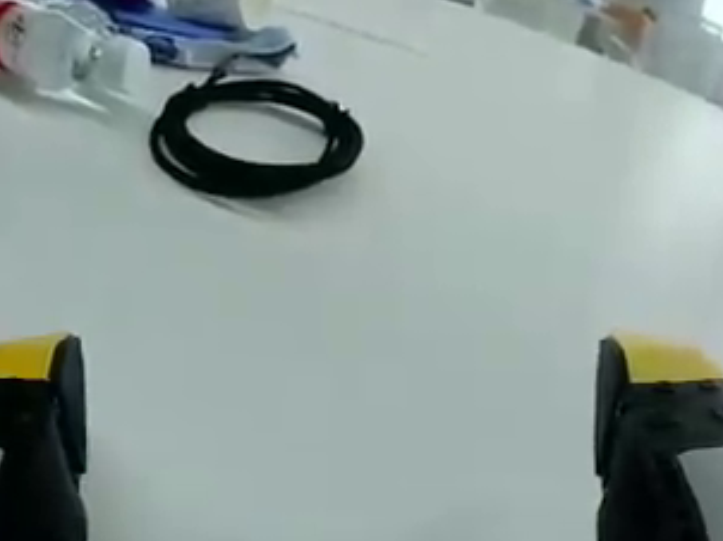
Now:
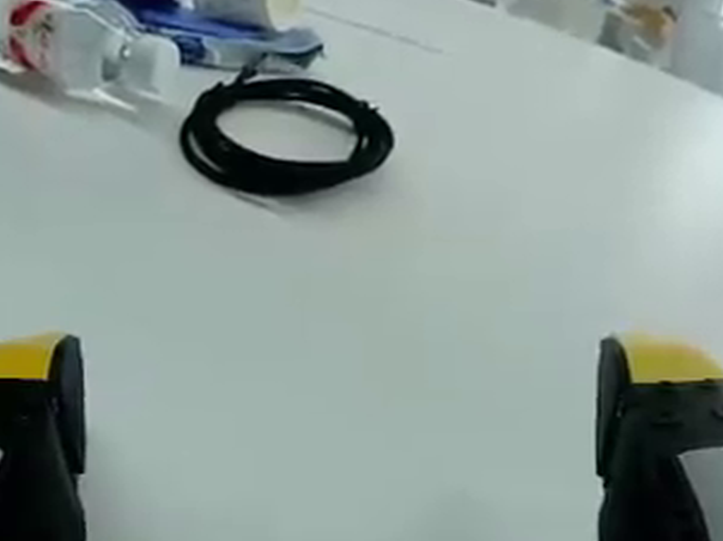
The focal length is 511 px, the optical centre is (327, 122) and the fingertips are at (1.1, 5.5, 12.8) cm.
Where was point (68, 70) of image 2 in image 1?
[39, 71]
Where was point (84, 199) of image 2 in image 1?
[55, 201]
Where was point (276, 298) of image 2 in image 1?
[247, 301]
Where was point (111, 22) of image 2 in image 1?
[82, 23]
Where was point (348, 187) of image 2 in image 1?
[321, 189]
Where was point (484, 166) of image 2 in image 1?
[459, 167]
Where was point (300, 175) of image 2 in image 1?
[271, 178]
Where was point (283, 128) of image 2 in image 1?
[254, 129]
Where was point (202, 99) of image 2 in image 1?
[172, 100]
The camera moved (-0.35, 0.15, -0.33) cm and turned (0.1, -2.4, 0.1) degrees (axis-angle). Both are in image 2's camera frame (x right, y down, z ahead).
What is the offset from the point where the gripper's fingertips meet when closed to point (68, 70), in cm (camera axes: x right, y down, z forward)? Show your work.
In image 1: (39, 71)
Lens distortion: too large to triangulate
Depth ≈ 28.2 cm
Right of the camera ≈ -15.9 cm
Down from the camera ≈ -3.2 cm
From the fingertips = (right, down, depth) - fingertips = (-15.9, -3.2, 28.2) - (1.1, 5.5, 12.8) = (-17.0, -8.7, 15.4) cm
Between the fingers? no
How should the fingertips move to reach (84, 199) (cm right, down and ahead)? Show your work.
In image 1: (55, 201)
Lens distortion: too large to triangulate
Depth ≈ 20.9 cm
Right of the camera ≈ -10.9 cm
Down from the camera ≈ 3.5 cm
From the fingertips = (right, down, depth) - fingertips = (-10.9, 3.5, 20.9) - (1.1, 5.5, 12.8) = (-12.0, -2.0, 8.1) cm
Between the fingers? no
